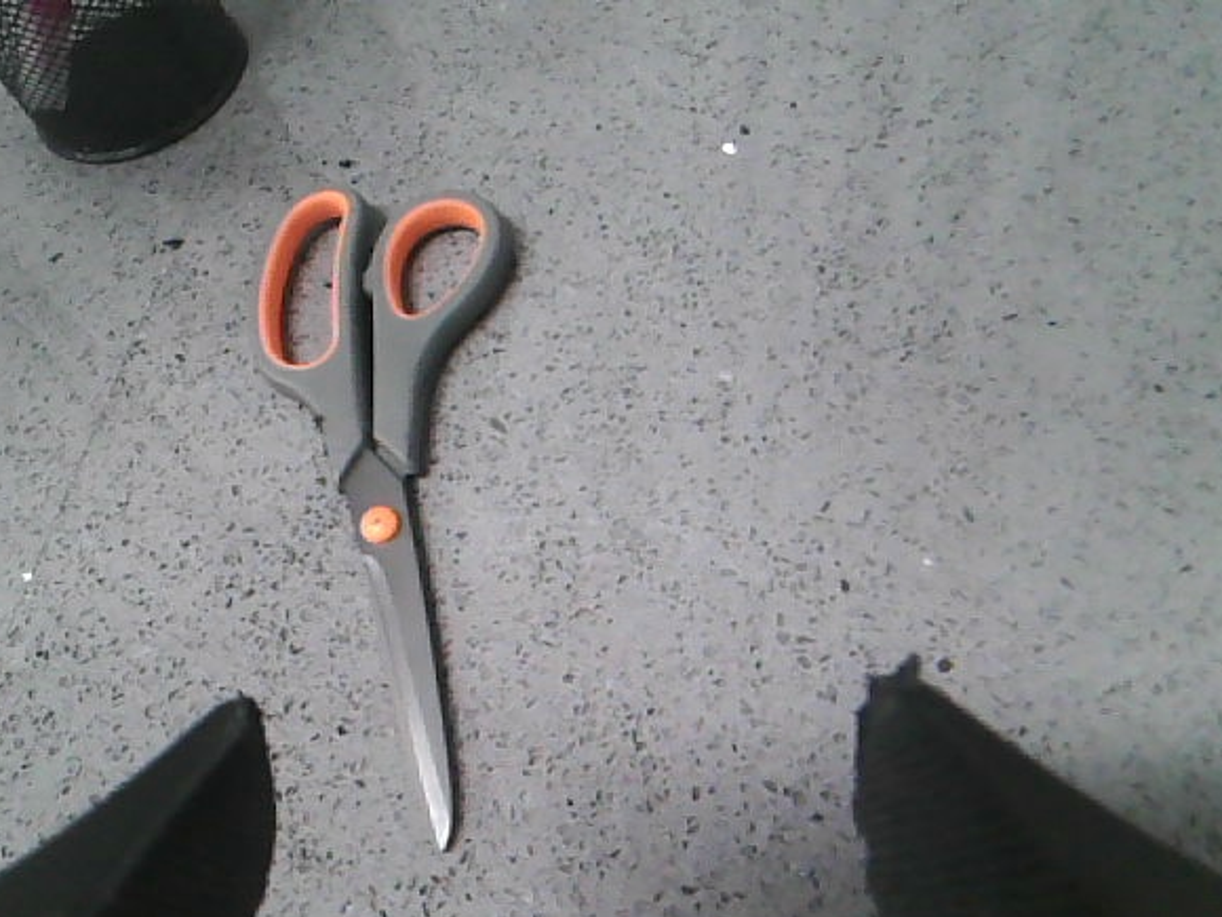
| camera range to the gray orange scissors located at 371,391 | 286 mm. |
